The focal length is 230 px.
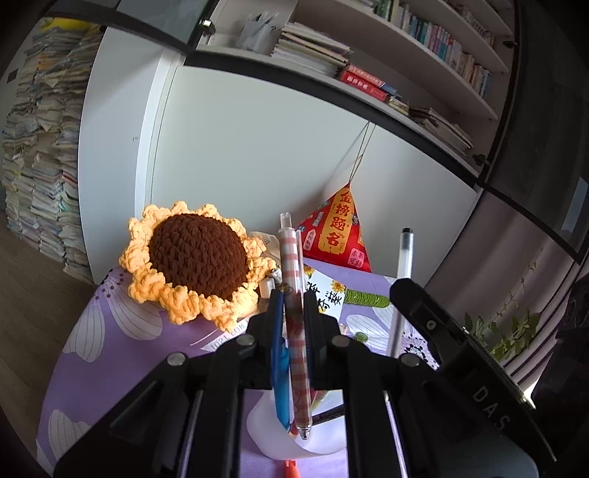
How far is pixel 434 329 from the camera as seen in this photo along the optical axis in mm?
90

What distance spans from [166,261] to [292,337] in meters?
0.176

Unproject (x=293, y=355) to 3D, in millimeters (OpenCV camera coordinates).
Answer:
(-1, 62, 111)

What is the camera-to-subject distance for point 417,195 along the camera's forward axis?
620 millimetres

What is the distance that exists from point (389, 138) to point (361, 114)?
0.324 ft

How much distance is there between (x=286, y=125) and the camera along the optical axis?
1.590 feet

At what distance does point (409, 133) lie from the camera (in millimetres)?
536

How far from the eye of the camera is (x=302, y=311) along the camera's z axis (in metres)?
0.117

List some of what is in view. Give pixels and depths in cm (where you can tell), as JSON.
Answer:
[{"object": "big yarn sunflower", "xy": [199, 257], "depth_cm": 23.1}, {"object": "white cup", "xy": [279, 438]}, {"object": "red pouch", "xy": [334, 234], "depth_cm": 49.5}, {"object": "blue pen", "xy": [282, 397], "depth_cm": 10.3}, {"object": "checked pen", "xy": [295, 313], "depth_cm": 11.6}]

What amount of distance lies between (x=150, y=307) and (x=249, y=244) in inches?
6.50

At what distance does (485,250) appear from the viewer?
63.2 centimetres

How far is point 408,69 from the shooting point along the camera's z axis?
1.947ft

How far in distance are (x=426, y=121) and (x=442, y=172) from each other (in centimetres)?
20.3

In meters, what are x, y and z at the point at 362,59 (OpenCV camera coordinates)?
(0.254, -0.692, 0.630)

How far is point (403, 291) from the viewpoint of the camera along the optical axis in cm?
11.9

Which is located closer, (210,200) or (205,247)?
(205,247)

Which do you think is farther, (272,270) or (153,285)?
(272,270)

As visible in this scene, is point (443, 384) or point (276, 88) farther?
point (276, 88)
